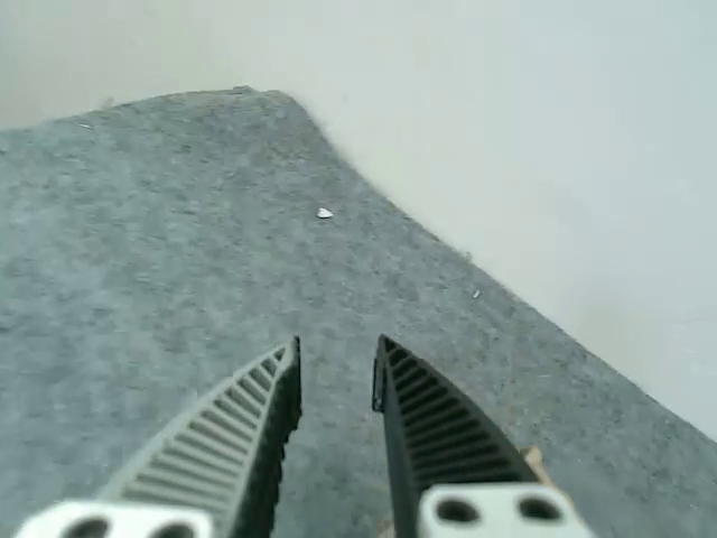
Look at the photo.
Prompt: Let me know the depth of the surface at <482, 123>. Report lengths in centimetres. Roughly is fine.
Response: Around 26 centimetres.

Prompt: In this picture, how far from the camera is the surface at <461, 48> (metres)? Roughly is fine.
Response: Around 0.25 metres.

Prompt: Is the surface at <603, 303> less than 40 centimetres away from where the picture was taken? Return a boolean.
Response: True

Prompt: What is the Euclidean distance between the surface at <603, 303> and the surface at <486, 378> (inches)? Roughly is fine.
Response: Around 3 inches.

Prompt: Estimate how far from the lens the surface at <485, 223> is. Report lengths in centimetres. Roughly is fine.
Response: Around 30 centimetres.

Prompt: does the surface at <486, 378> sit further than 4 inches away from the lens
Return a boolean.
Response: True

